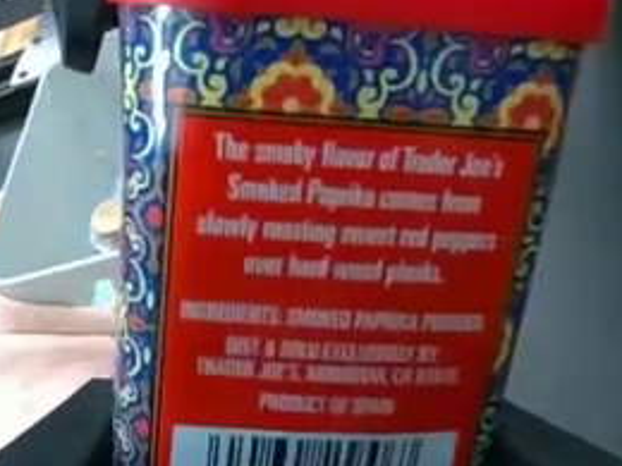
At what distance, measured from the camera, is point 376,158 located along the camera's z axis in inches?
2.70

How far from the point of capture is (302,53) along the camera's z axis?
65 millimetres

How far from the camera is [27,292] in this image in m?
0.307

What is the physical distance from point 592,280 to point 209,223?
0.920ft

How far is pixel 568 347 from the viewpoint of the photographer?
30.2 cm

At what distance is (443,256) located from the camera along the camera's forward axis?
0.238 ft

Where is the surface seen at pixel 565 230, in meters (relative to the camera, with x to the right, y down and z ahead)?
(0.106, 0.000, 0.345)

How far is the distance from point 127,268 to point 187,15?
2.4 cm

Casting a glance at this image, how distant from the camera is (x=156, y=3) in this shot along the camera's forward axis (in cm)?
6.4

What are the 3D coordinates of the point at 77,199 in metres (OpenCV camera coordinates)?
(-0.129, -0.019, 0.417)

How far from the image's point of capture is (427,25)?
6.6cm

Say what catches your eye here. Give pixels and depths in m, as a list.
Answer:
- paprika tin [338, 295]: 0.072 m

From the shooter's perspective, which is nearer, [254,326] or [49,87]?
[254,326]

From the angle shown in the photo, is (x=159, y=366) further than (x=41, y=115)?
No

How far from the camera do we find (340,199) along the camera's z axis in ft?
0.227

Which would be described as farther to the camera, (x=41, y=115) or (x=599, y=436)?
(x=41, y=115)
